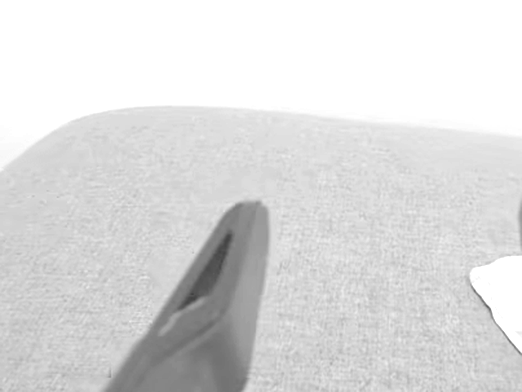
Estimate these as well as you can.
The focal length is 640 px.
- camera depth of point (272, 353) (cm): 30.7
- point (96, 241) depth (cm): 39.5
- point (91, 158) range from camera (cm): 47.6
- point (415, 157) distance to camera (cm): 43.4
